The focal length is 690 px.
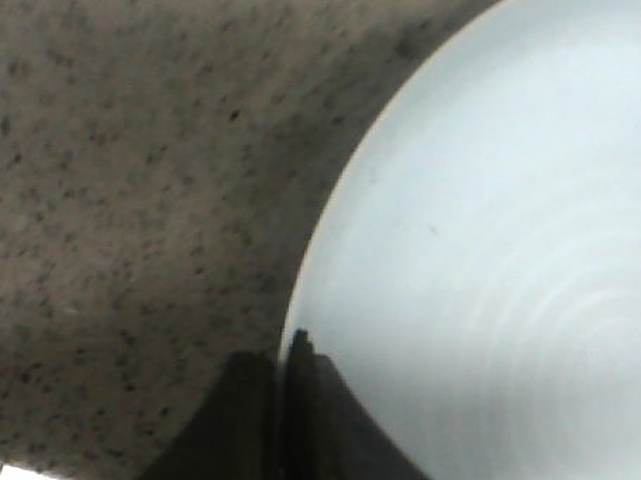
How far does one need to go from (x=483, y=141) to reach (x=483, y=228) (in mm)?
20

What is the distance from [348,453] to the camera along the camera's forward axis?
0.086 metres

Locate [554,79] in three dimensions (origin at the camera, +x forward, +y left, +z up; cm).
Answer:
(16.5, -5.4, 3.7)

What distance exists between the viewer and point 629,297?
17.5 centimetres

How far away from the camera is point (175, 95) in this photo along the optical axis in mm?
163

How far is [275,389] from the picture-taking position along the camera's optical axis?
117mm

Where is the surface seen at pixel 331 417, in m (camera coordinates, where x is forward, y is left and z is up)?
(0.097, -0.002, -0.025)

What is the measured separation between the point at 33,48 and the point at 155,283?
0.199 feet

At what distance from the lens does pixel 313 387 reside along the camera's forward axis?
0.107 m

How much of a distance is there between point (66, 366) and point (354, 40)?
10.4 centimetres

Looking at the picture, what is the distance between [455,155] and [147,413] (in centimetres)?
9.2

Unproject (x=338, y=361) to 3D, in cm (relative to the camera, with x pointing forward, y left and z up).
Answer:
(15.1, -0.4, -2.6)

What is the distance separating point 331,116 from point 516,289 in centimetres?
6.1

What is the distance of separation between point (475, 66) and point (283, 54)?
45 millimetres

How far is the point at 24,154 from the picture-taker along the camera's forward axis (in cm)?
15.5

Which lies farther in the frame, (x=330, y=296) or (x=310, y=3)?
(x=310, y=3)

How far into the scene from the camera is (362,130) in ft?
0.564

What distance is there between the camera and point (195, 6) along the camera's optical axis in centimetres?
16.5

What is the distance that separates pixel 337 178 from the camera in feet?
0.558
